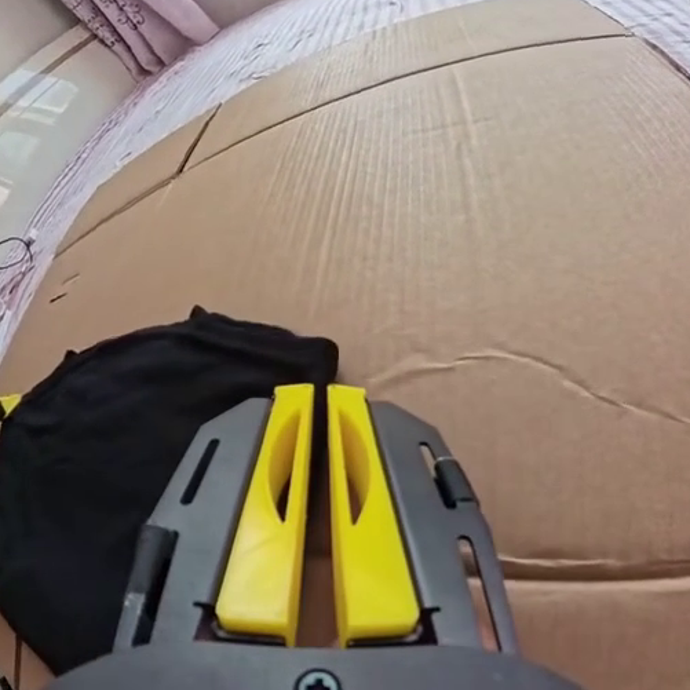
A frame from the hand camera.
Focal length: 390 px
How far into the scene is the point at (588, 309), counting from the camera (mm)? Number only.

250

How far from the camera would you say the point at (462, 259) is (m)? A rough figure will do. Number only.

0.32

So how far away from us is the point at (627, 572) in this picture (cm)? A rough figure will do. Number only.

16

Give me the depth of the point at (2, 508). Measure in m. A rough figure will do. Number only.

0.43

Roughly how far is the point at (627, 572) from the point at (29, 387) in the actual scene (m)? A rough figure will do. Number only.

0.98

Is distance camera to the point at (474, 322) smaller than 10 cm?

no

